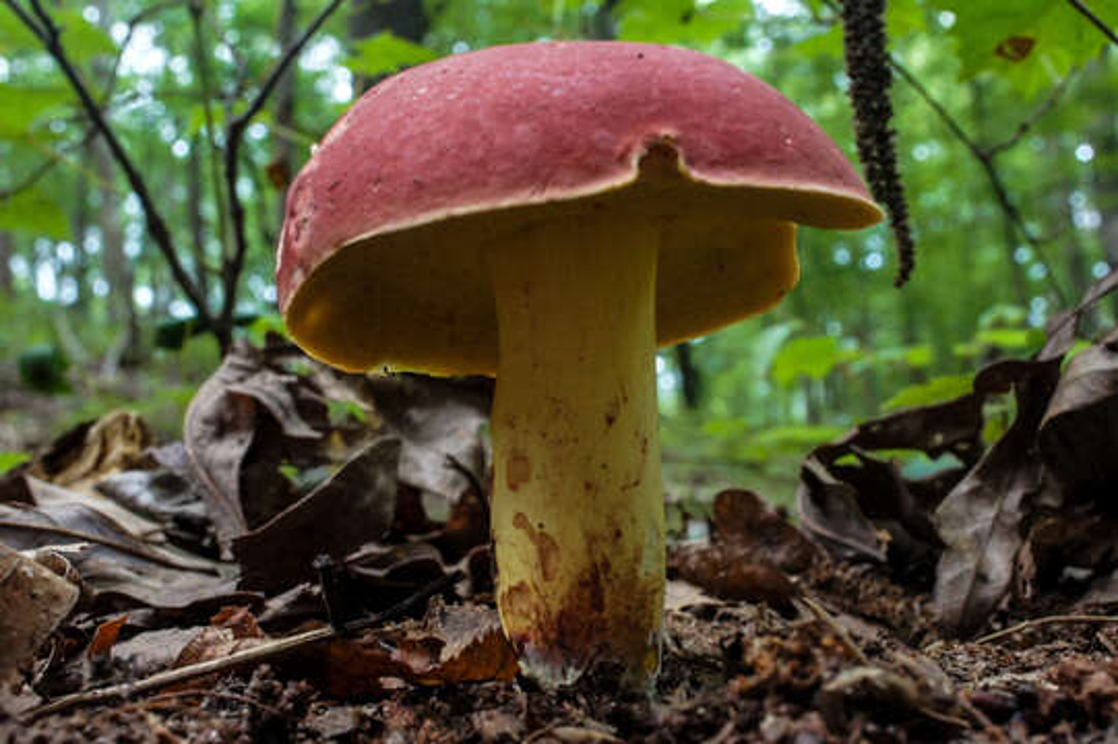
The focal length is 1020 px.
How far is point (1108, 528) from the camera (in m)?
0.210
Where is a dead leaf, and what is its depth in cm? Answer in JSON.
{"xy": [992, 503], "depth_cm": 21.1}
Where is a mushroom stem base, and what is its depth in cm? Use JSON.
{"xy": [577, 451], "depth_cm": 16.9}
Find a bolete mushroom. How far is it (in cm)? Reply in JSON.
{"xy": [556, 284], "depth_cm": 17.0}
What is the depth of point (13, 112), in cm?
26.5
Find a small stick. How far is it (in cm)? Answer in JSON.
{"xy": [242, 658], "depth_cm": 15.7}
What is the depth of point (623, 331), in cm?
17.4
